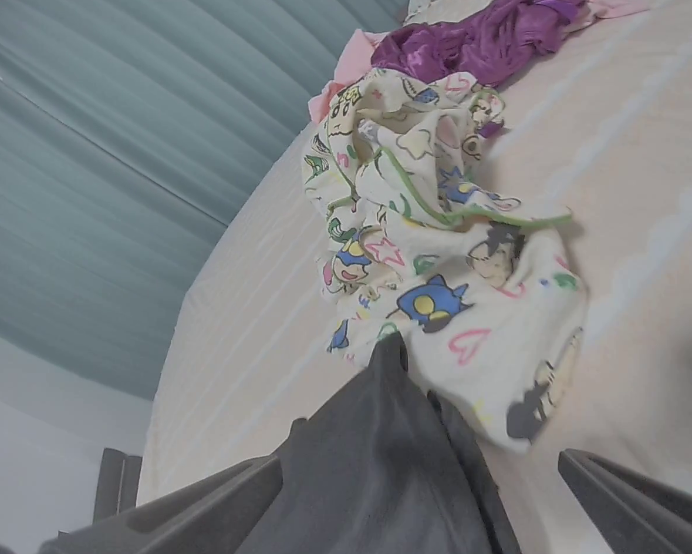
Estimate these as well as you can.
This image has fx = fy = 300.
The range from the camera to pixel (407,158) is 15 centimetres.
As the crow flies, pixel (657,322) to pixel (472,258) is 9 centimetres.
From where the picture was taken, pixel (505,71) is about 24 centimetres away.
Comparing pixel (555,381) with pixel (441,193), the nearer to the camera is pixel (555,381).
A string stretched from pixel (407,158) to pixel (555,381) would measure 13 centimetres.
